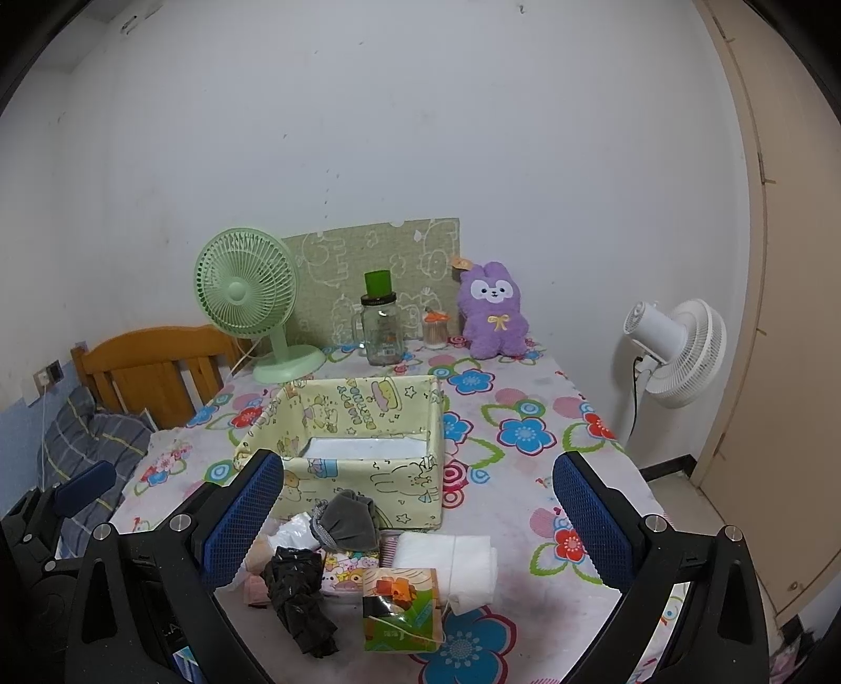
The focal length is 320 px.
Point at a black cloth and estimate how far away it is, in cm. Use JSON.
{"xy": [290, 575], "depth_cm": 20.0}
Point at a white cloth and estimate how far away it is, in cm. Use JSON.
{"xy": [462, 561], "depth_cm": 22.8}
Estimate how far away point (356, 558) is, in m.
0.24
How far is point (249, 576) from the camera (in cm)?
22.7
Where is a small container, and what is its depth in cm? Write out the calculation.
Position in the image: (381, 314)
Endpoints: (367, 273), (383, 365)
Span in the image = sqrt((383 - 367)**2 + (365 - 273)**2) = 93 px
Physical span ~ 18.4 cm
Depth = focal length * physical span / span in the image = 320 * 18.4 / 93 = 63.3 cm
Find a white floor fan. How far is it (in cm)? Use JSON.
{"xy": [684, 345], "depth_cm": 56.9}
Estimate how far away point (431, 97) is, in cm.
55.0
